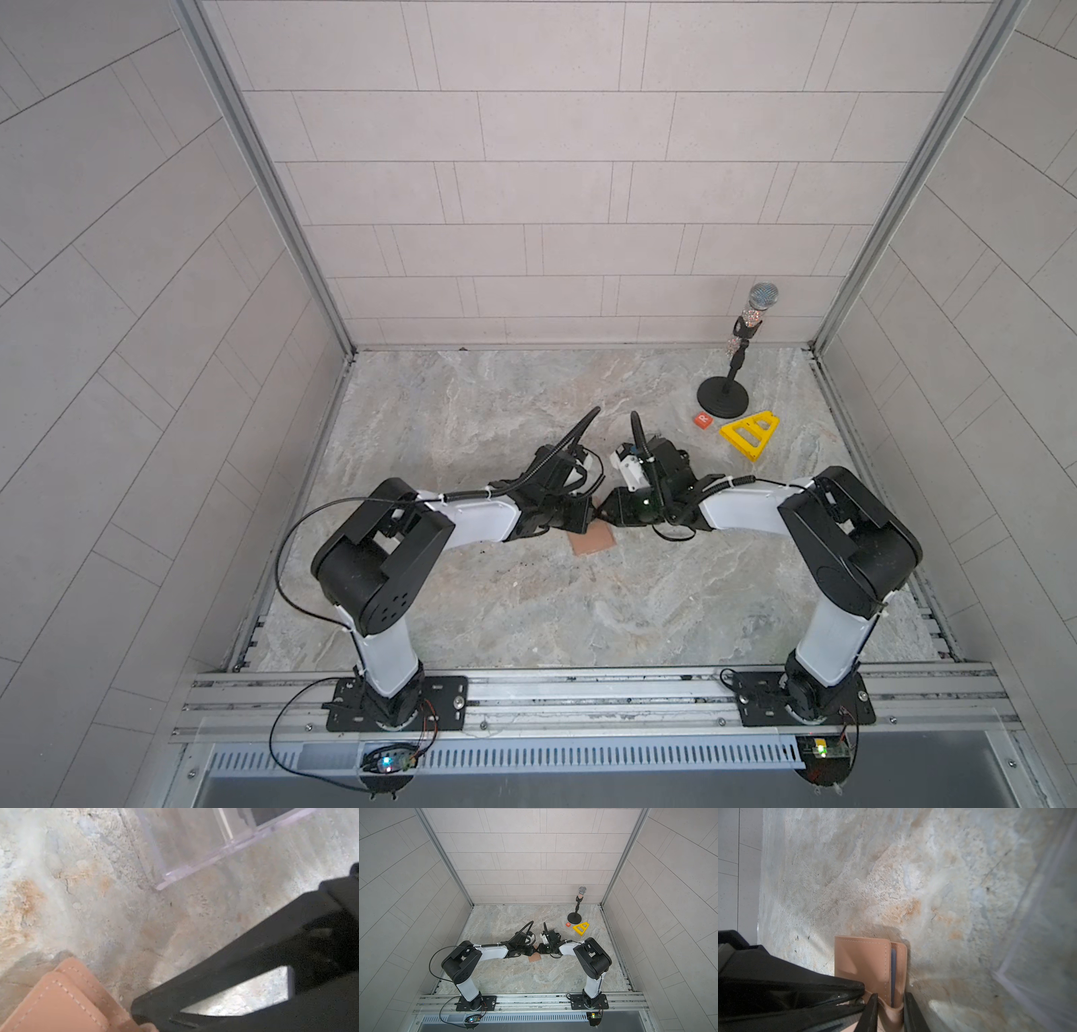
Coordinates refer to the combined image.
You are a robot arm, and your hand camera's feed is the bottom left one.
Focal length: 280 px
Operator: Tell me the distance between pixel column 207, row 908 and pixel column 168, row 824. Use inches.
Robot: About 1.7 inches apart.
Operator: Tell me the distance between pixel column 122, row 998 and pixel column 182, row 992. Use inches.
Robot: About 1.1 inches apart.
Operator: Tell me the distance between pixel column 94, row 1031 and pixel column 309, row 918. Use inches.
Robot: About 3.1 inches apart.
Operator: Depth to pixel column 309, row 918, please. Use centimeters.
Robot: I'd say 9.7 centimeters.
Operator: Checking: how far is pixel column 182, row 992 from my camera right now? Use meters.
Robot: Close to 0.107 meters.
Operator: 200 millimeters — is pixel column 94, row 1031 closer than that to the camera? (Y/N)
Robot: Y.
